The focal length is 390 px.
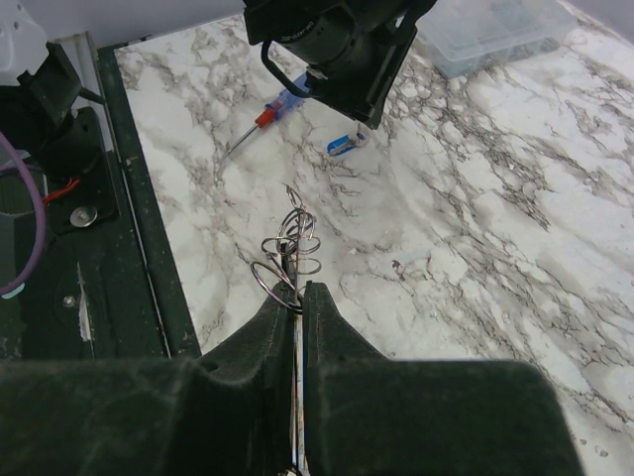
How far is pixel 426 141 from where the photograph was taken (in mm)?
484

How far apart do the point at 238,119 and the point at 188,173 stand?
4.06 inches

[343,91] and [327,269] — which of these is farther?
[327,269]

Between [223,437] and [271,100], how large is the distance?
53.0cm

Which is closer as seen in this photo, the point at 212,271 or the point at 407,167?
the point at 212,271

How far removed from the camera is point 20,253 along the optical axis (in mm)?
420

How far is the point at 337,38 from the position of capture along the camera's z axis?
29.6 centimetres

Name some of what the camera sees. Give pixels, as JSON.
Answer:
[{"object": "keyring", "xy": [291, 246]}]

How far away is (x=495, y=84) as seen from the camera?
533mm

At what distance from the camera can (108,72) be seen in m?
0.579

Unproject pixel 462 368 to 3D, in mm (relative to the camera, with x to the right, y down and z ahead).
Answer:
(13, 11, 34)

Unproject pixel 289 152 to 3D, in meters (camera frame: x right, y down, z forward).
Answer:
(-0.037, -0.110, 0.481)

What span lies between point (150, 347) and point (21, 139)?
0.813 ft

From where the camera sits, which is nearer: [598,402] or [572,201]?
[598,402]

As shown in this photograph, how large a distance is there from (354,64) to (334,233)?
168 mm

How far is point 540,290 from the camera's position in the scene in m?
0.380

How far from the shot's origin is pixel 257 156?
0.480 meters

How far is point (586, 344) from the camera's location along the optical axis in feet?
1.154
